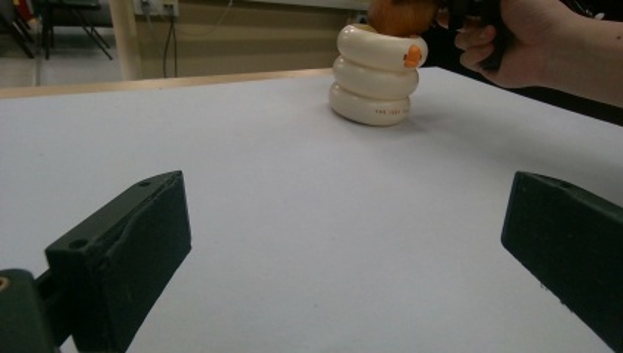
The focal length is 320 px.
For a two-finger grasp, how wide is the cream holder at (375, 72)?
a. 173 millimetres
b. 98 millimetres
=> b
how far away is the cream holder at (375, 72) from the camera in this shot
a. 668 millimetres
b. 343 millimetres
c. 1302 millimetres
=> b
